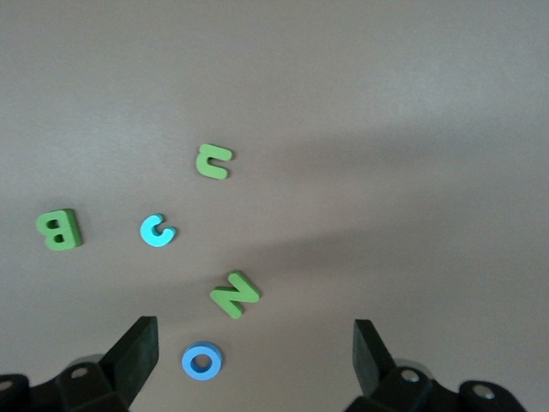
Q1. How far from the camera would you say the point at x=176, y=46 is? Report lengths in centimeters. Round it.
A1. About 24 centimeters.

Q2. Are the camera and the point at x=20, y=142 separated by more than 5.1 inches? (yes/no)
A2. Yes.

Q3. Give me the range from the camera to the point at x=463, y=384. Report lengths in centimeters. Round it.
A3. About 10 centimeters.

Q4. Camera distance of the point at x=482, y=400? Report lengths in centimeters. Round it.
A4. About 9 centimeters.

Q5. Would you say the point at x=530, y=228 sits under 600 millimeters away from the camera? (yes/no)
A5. Yes.

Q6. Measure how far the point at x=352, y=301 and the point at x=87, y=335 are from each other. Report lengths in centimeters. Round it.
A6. About 23 centimeters.

